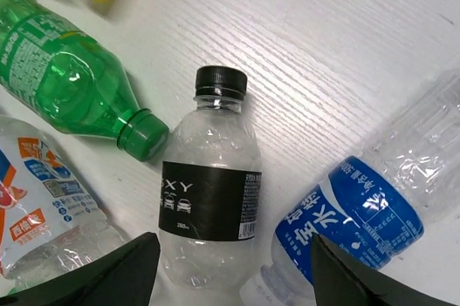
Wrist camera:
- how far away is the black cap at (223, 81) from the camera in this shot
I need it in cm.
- About 20.2 cm.
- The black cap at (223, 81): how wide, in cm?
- Around 1.7 cm across.
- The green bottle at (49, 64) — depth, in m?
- The depth is 0.196 m.
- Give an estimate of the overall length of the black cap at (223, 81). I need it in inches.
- 1.2 in.
